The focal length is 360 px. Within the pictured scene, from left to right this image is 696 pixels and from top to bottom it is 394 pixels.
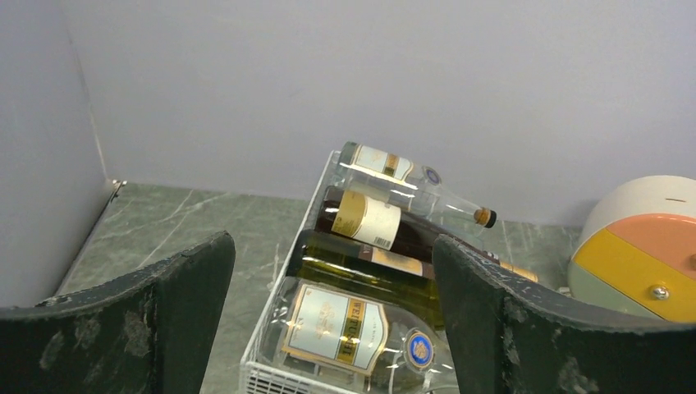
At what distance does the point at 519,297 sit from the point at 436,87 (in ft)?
1.827

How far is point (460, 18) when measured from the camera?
20.47 inches

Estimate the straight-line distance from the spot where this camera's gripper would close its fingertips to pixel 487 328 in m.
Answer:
0.073

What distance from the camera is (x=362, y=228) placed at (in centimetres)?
45.5

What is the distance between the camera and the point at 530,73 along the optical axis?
22.97 inches

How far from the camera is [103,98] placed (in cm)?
55.6

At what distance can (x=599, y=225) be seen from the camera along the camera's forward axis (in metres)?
0.577

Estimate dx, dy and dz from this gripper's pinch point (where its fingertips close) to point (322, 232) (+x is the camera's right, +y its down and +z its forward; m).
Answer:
(-0.026, 0.026, 0.312)

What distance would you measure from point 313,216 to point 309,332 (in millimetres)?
195

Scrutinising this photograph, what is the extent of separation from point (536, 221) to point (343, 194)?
22.20 inches

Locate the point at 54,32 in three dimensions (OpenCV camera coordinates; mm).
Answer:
(-384, -219, 460)

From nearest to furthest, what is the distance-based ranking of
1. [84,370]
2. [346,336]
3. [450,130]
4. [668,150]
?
[84,370] → [346,336] → [450,130] → [668,150]

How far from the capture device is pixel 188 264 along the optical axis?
0.346ft

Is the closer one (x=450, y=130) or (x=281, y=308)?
(x=281, y=308)

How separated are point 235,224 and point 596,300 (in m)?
0.634

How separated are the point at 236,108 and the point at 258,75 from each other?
0.231ft

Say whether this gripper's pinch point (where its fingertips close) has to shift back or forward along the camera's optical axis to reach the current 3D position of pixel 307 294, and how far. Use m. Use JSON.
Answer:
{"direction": "forward", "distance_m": 0.176}

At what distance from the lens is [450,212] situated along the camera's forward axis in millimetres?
550

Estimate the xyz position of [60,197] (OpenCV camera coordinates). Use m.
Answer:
(-0.415, -0.003, 0.506)

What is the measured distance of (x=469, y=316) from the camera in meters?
0.105

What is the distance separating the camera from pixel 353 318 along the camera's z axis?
31.7cm

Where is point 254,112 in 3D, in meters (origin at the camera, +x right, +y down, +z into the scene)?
(-0.155, -0.146, 0.590)

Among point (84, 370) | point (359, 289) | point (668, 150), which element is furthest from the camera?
point (668, 150)

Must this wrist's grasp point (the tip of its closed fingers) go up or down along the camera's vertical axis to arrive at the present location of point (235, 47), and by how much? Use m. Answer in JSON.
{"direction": "up", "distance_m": 0.243}

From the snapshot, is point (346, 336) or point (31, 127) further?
point (31, 127)

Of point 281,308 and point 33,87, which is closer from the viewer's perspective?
point 281,308

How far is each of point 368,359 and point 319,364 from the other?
43 mm
